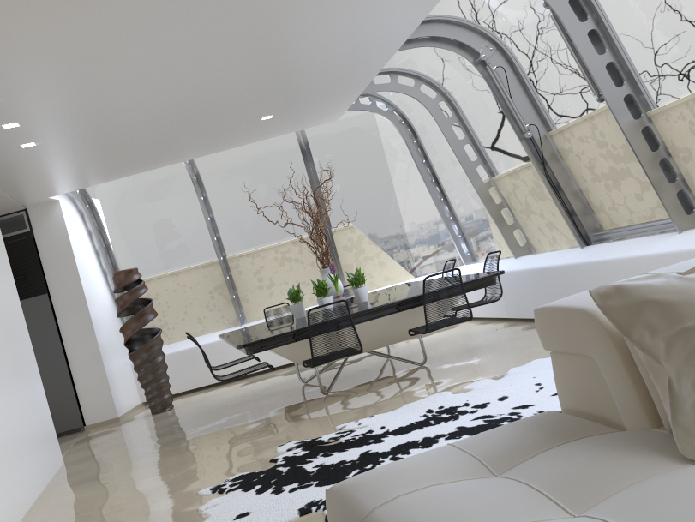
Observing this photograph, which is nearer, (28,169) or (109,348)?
(28,169)

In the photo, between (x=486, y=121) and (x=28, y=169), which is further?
(x=486, y=121)

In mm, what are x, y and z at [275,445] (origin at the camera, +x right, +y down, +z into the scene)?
(-540, 1384, 5705)

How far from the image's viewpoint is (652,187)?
256 inches

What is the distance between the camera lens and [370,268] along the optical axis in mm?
10994

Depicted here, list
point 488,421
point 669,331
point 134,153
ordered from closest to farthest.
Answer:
point 669,331 < point 488,421 < point 134,153

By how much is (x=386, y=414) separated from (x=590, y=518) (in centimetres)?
402

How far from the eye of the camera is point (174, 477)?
18.1 ft

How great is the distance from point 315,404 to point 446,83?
13.4ft

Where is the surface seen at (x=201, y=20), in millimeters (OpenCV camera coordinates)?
(-920, -1522, 4848)

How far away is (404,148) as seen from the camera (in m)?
10.6

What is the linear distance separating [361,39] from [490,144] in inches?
121

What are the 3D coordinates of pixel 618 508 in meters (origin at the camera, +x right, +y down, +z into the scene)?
(0.61, 0.56, 1.70)

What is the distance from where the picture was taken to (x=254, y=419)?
7089mm

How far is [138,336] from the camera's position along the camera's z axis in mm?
9700

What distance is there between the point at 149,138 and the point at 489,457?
6.11 metres

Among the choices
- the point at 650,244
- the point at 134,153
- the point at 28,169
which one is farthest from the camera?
the point at 134,153

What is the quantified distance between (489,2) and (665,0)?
72.5 inches

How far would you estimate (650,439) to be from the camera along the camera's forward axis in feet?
6.84

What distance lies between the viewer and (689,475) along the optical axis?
69.0 inches

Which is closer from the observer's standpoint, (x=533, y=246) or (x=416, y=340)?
(x=533, y=246)

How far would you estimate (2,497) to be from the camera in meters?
5.21

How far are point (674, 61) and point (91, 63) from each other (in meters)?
4.15
